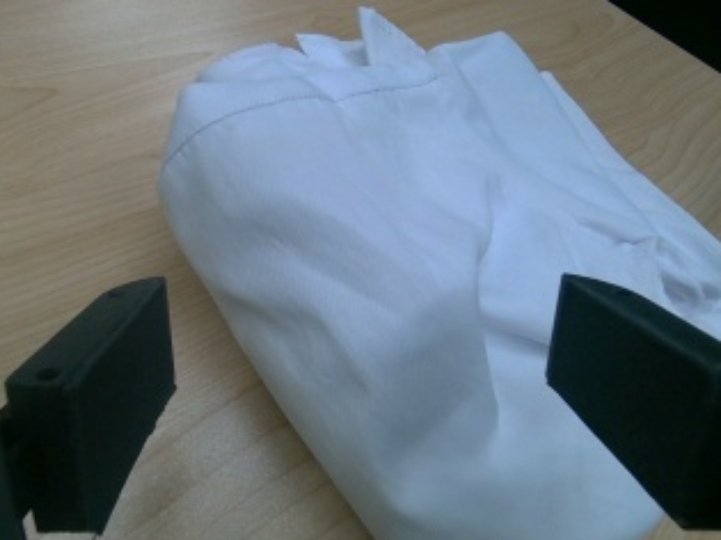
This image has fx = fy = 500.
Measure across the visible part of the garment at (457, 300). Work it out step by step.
Actual span ≈ 16.2 cm
Edge pixels: (218, 62), (617, 460)
Span in the image = √((617 − 218)² + (460 − 62)²) = 564 px
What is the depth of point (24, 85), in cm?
19.7
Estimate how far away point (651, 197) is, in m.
0.198
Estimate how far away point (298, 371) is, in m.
0.116
